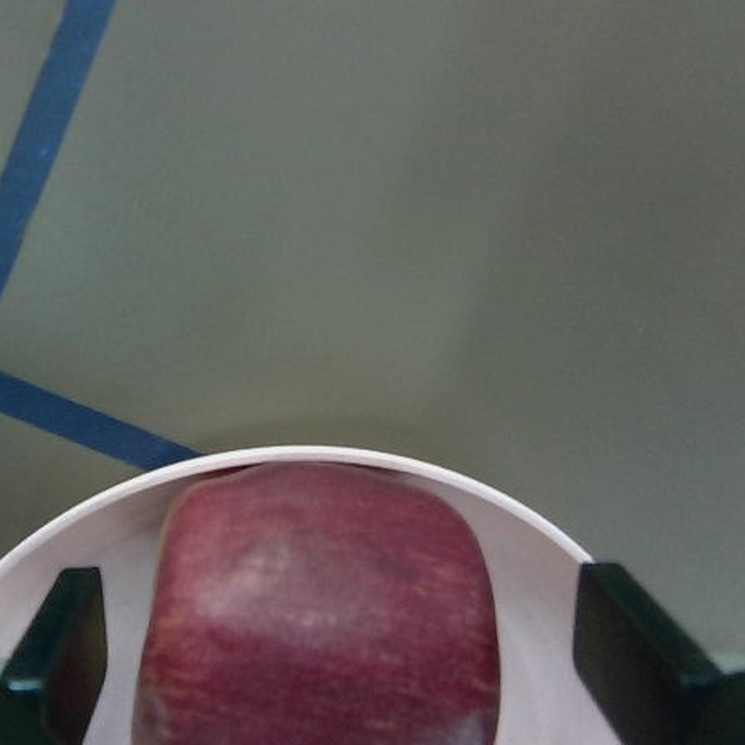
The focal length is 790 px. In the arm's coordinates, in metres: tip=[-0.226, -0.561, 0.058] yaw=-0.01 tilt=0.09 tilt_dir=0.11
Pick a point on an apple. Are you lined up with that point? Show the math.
Apple: at (321, 661)
Spot straight below the gripper: (336, 590)
Gap right in the picture ≈ -0.006 m
Gap up in the picture ≈ 0.002 m
Picture right, in the arm's axes = (cos(yaw), sin(yaw)) = (cos(-0.01), sin(-0.01)) = (1.000, -0.010)
Picture up, in the arm's axes = (-sin(yaw), cos(yaw)) = (0.010, 1.000)
Move = gap right * picture right + gap up * picture up = -0.006 * (1.000, -0.010) + 0.002 * (0.010, 1.000) = (-0.006, 0.002) m
Target = tip + move = (-0.226, -0.561) + (-0.006, 0.002) = (-0.232, -0.559) m
Length of the move = sqrt((-0.006)^2 + 0.002^2) = 0.006 m
Lined up (within 0.02 m)? 0.006 < 0.02, so yes
